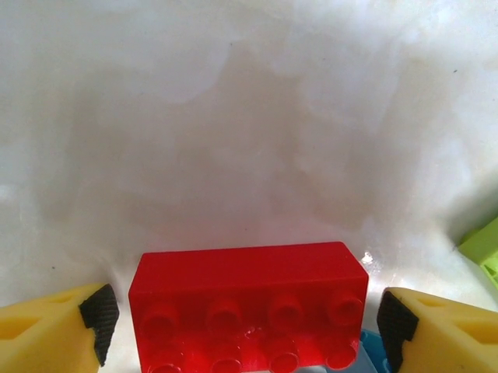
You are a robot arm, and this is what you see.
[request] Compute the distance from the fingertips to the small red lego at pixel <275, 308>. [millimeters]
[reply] about 18 millimeters
